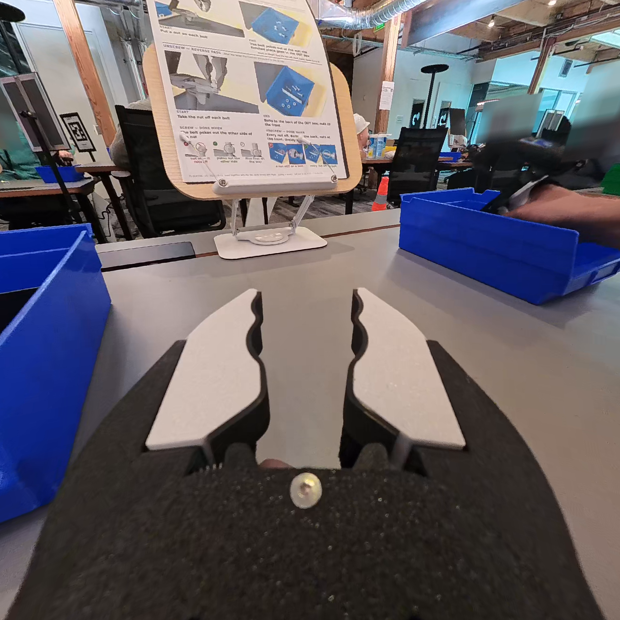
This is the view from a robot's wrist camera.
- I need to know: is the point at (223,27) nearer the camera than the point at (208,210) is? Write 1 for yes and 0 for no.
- 1
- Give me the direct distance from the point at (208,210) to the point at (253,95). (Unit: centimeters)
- approximately 147 cm
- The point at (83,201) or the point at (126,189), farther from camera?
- the point at (83,201)
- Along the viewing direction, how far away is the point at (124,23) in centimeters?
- approximately 391 cm
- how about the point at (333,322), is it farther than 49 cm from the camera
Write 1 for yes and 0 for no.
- 0
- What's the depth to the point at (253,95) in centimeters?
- approximately 43 cm
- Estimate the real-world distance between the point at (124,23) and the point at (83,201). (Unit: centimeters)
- approximately 411 cm
